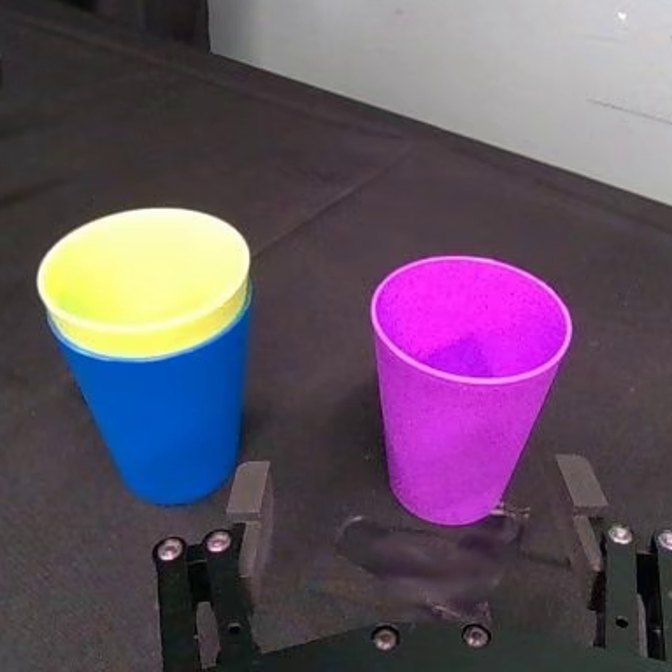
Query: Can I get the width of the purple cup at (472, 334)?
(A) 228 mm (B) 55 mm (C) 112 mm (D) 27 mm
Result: B
